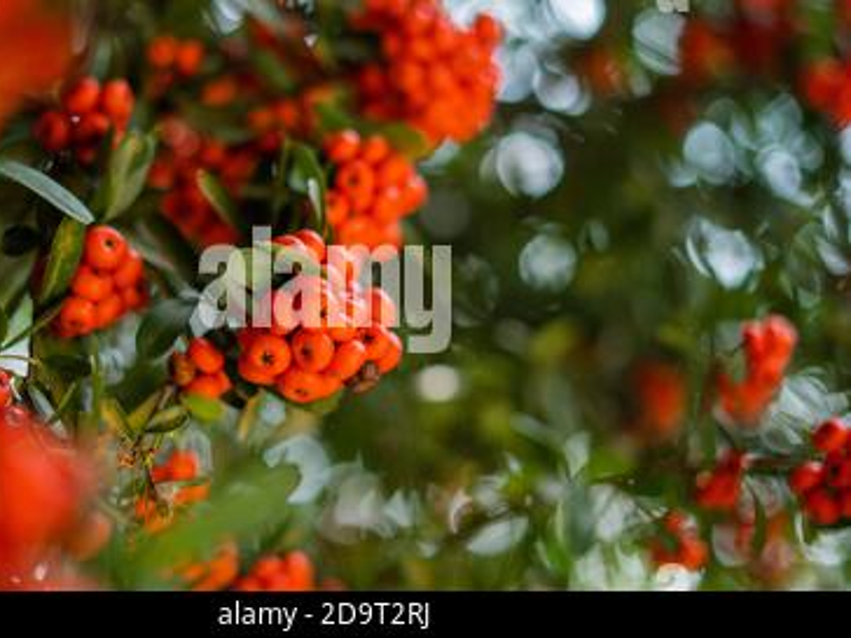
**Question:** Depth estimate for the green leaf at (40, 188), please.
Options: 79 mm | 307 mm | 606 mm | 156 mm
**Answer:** 307 mm

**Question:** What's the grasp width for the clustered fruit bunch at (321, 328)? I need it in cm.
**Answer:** 2.5 cm.

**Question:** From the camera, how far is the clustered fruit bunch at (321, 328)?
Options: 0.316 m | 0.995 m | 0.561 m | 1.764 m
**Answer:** 0.316 m

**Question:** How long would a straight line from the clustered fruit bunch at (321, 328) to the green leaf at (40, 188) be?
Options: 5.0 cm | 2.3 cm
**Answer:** 5.0 cm

